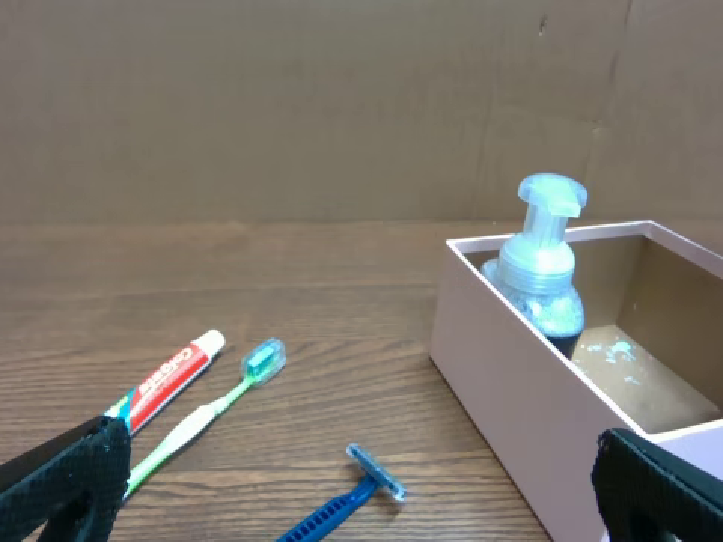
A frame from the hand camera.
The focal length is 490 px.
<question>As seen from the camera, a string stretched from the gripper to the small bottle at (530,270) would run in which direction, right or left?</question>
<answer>Right.</answer>
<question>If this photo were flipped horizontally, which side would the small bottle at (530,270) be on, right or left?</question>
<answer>Left.</answer>
